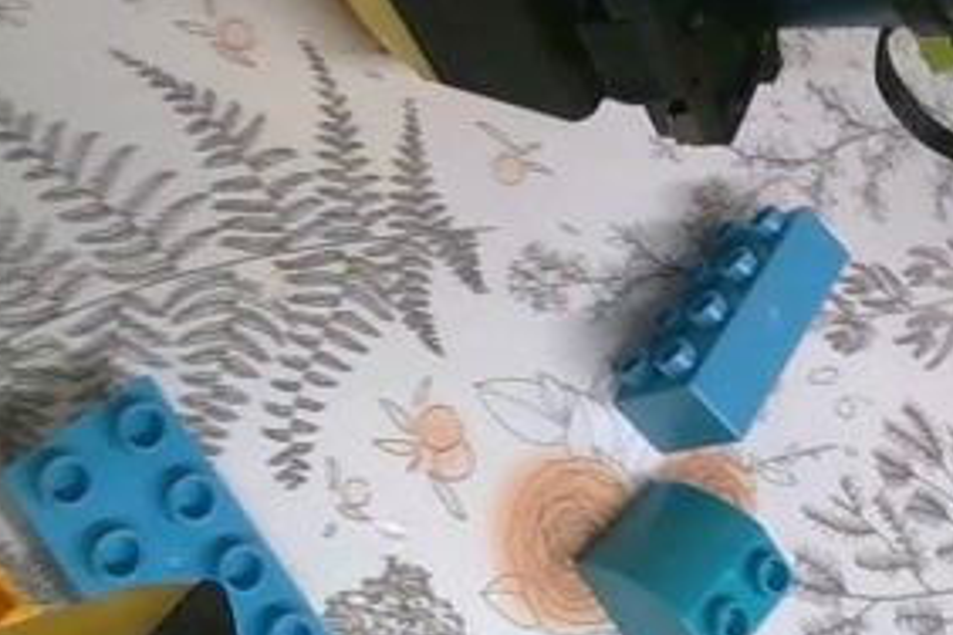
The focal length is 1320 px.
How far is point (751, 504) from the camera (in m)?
0.340
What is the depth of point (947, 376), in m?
0.394
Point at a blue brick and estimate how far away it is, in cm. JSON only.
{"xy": [697, 386], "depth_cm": 30.2}
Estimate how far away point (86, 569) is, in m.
0.231
